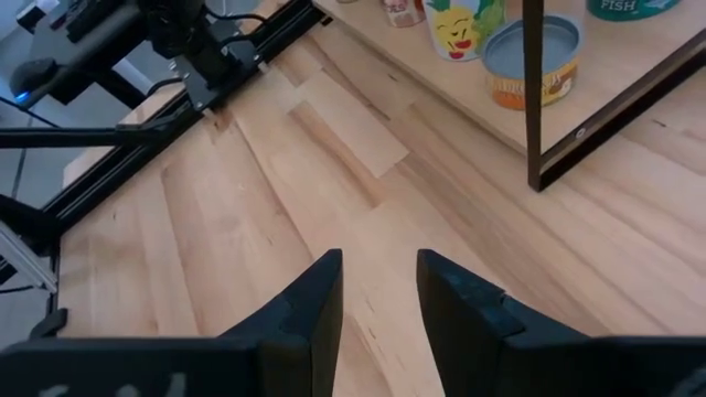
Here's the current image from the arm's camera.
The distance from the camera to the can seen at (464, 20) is 28.1 cm.
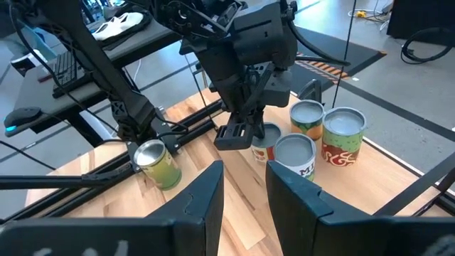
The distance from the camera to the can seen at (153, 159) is 46.4 cm.
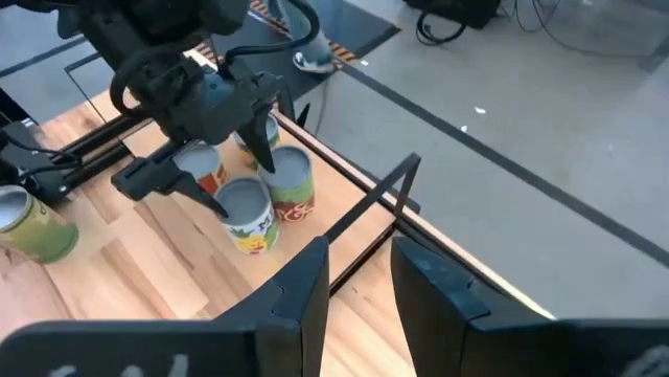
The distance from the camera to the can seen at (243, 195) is 39.2 cm.
